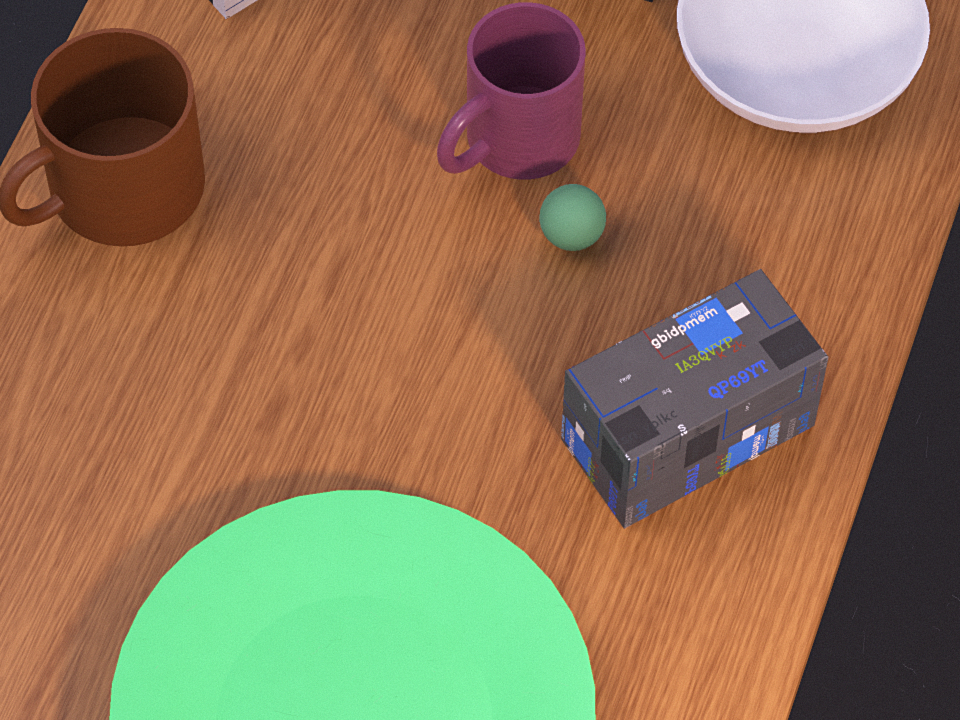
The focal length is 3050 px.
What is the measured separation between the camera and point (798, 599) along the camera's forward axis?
1654 mm

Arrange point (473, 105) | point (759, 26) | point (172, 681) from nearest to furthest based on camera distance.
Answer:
1. point (172, 681)
2. point (473, 105)
3. point (759, 26)

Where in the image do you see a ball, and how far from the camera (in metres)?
(572,217), 1.736 metres

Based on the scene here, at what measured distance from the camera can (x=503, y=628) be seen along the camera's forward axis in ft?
5.36

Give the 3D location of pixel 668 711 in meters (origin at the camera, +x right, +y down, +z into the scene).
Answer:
(0.100, 0.187, 1.620)

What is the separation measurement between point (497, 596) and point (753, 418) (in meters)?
0.17

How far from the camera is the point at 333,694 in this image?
1.62 meters

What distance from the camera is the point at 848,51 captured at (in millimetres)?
1835

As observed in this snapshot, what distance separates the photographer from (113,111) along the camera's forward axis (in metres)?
1.80

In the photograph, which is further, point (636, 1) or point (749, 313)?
point (636, 1)

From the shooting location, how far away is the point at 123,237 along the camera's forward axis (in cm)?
175.9

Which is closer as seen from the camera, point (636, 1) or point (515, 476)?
point (515, 476)

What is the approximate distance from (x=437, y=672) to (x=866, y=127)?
0.44 m

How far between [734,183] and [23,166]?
1.357ft

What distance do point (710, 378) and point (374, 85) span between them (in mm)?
319

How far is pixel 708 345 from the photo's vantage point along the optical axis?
64.76 inches

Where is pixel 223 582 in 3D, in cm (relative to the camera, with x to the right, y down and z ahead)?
(-13.8, 12.0, 164.1)

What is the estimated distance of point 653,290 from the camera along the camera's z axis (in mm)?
1753
